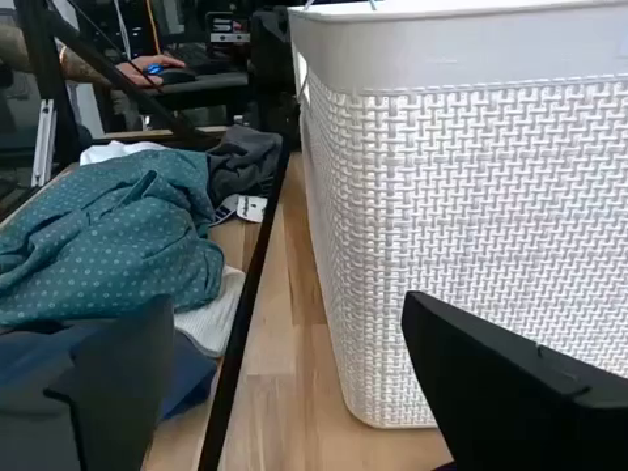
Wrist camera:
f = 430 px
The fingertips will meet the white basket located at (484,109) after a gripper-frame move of 0.069 meters right, 0.046 meters up and 0.055 meters forward.
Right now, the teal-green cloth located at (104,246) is 0.212 meters from the gripper tips.
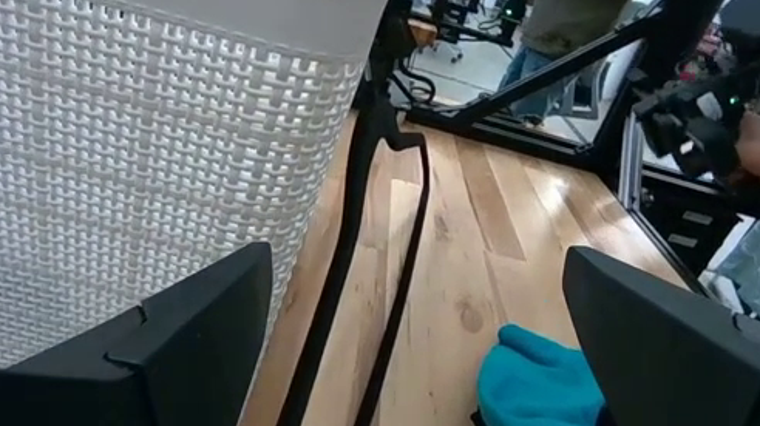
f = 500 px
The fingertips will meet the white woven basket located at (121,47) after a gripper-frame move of 0.082 meters left, 0.045 meters up and 0.049 meters forward.
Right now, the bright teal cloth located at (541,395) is 0.255 meters from the gripper tips.
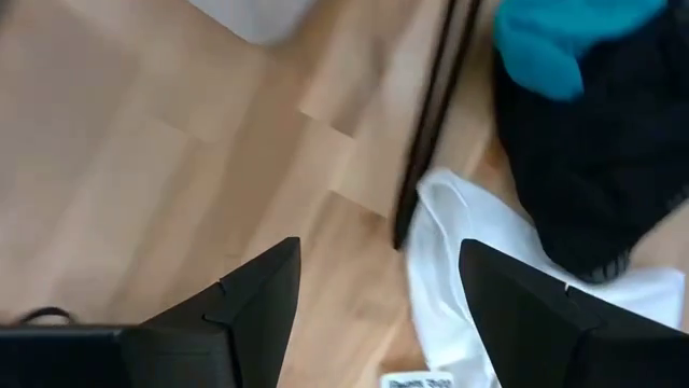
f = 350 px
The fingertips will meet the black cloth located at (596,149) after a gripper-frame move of 0.143 meters right, 0.011 meters up and 0.113 meters forward.
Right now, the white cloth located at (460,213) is 0.146 meters from the gripper tips.
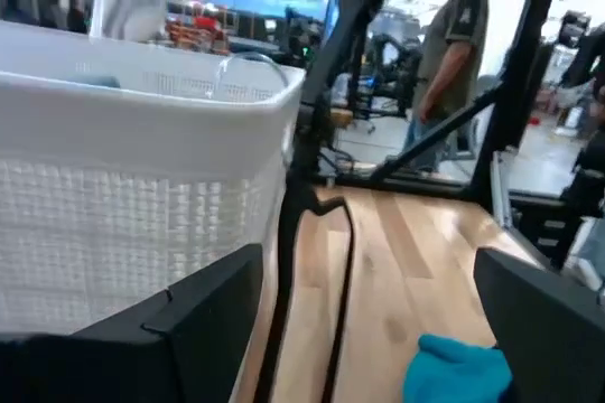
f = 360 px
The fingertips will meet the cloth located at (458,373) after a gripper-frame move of 0.084 meters right, 0.165 meters down and 0.124 meters forward.
